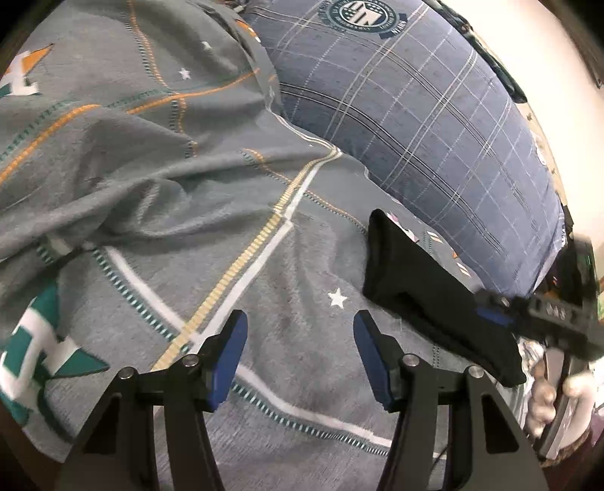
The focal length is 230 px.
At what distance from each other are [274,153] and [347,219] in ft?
0.347

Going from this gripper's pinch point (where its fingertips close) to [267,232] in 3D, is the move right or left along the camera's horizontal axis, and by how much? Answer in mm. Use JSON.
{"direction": "left", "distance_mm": 23}

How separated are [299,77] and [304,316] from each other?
396 millimetres

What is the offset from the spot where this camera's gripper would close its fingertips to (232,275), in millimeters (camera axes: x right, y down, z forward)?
(-43, -20, 12)

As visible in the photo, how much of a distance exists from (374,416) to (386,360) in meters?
0.106

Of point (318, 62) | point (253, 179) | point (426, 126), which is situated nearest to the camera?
point (253, 179)

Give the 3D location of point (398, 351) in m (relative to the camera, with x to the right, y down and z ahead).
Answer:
(0.039, 0.039, 0.080)

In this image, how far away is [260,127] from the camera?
0.907 ft

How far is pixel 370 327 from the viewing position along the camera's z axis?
0.097 metres

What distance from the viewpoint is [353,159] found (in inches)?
13.80

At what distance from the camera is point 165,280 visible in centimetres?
12.0

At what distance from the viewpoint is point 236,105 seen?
0.729ft

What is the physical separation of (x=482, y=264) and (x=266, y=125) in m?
0.637

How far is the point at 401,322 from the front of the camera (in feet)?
0.648

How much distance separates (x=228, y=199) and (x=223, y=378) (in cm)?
12.7

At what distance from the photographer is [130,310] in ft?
0.329

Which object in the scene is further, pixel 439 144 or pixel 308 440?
pixel 439 144

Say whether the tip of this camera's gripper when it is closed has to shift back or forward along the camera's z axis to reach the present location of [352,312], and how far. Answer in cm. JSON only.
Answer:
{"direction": "forward", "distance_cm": 4.8}

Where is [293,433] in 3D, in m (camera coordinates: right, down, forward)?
(-0.004, 0.105, 0.104)

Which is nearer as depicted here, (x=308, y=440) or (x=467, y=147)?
(x=308, y=440)

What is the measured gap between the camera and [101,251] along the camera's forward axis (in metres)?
0.103

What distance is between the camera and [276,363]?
12.6cm

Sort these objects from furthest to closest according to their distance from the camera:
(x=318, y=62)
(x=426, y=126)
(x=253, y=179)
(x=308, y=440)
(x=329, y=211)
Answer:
(x=426, y=126)
(x=318, y=62)
(x=329, y=211)
(x=253, y=179)
(x=308, y=440)

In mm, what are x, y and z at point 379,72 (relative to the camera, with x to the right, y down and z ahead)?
(145, -330, 312)

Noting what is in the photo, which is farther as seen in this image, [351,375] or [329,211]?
[329,211]

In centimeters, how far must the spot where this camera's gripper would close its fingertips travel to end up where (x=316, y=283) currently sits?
4.7

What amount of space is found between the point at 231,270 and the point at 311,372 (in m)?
0.083
